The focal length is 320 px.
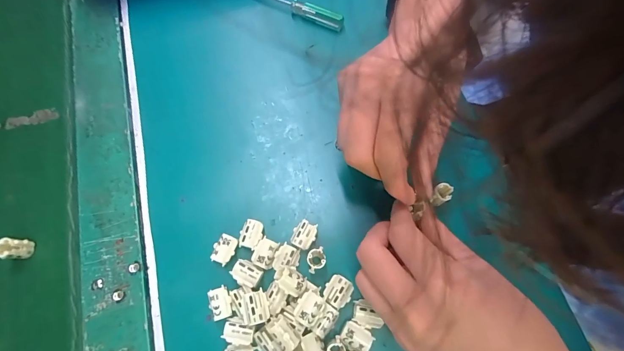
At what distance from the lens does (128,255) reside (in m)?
0.255

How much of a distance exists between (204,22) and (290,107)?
0.464 feet

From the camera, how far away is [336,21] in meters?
0.321

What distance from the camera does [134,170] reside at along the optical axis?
0.280 metres

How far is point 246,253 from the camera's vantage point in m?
0.255

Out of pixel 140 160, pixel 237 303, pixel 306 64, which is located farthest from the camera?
pixel 306 64

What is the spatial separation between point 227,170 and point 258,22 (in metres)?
0.171

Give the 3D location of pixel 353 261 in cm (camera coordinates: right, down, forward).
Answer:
(3.3, 6.8, 25.3)

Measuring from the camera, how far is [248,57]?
324 millimetres

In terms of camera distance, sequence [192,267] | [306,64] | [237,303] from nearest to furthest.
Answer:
[237,303] → [192,267] → [306,64]

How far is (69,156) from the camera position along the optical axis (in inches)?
11.55

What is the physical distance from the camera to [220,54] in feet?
1.071

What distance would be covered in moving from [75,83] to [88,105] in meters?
0.032

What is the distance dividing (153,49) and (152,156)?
0.396ft

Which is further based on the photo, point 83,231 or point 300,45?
point 300,45

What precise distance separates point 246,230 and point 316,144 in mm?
100

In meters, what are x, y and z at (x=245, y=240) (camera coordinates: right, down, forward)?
(-0.052, 0.051, 0.250)

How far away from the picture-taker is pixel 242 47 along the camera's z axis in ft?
1.082

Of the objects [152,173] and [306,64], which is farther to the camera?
[306,64]

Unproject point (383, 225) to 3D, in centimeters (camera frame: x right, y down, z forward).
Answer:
(5.4, 3.8, 24.1)

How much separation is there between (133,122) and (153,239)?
0.113 meters

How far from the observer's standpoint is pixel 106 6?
339 millimetres

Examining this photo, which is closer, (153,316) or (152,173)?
(153,316)
